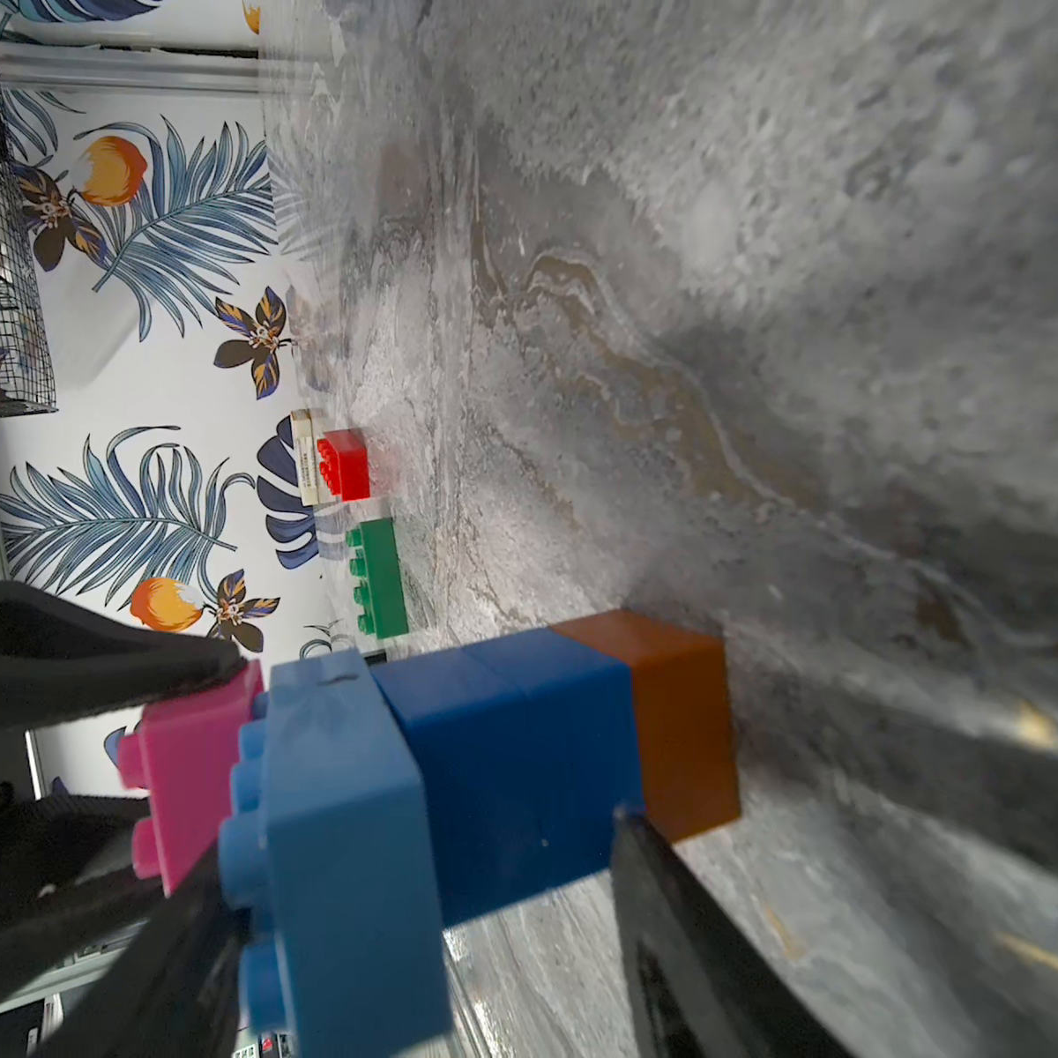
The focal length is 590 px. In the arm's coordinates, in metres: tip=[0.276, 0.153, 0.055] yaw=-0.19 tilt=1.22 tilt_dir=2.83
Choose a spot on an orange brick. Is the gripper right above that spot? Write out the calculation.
Orange brick: pixel (684, 724)
Where the gripper would land: (713, 770)
Offset right in the picture: about 0.001 m
Offset up in the picture: about 0.014 m
Picture right, in the arm's axes = (cos(yaw), sin(yaw)) = (cos(-0.19), sin(-0.19)) = (0.982, -0.189)
Picture up, in the arm's axes = (-sin(yaw), cos(yaw)) = (0.189, 0.982)
Move = offset right * picture right + offset up * picture up = 0.001 * (0.982, -0.189) + 0.014 * (0.189, 0.982) = (0.004, 0.014) m
Target = tip + move = (0.276, 0.153) + (0.004, 0.014) = (0.280, 0.167) m
Length of the move = sqrt(0.004^2 + 0.014^2) = 0.015 m
Lined up (within 0.02 m)? 0.015 < 0.02, so yes
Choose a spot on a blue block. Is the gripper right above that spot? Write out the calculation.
Blue block: pixel (501, 778)
Where the gripper would land: (713, 770)
Offset right in the picture: about 0.002 m
Offset up in the picture: about 0.013 m
Picture right, in the arm's axes = (cos(yaw), sin(yaw)) = (cos(-0.19), sin(-0.19)) = (0.982, -0.189)
Picture up, in the arm's axes = (-sin(yaw), cos(yaw)) = (0.189, 0.982)
Move = offset right * picture right + offset up * picture up = 0.002 * (0.982, -0.189) + 0.013 * (0.189, 0.982) = (0.004, 0.012) m
Target = tip + move = (0.276, 0.153) + (0.004, 0.012) = (0.280, 0.165) m
Length of the move = sqrt(0.004^2 + 0.012^2) = 0.013 m
Lined up (within 0.02 m)? 0.013 < 0.02, so yes
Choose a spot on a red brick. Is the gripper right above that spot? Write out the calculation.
Red brick: pixel (345, 464)
Where the gripper would land: (713, 770)
Offset right in the picture: about -0.303 m
Offset up in the picture: about -0.023 m (measured in the arm's xy plane; from this camera angle, the point appears above the landing spot)
Picture right, in the arm's axes = (cos(yaw), sin(yaw)) = (cos(-0.19), sin(-0.19)) = (0.982, -0.189)
Picture up, in the arm's axes = (-sin(yaw), cos(yaw)) = (0.189, 0.982)
Move = offset right * picture right + offset up * picture up = -0.303 * (0.982, -0.189) + (-0.023) * (0.189, 0.982) = (-0.302, 0.035) m
Target = tip + move = (0.276, 0.153) + (-0.302, 0.035) = (-0.026, 0.188) m
Length of the move = sqrt((-0.302)^2 + 0.035^2) = 0.304 m
Lined up (within 0.02 m)? 0.304 >= 0.02, so no
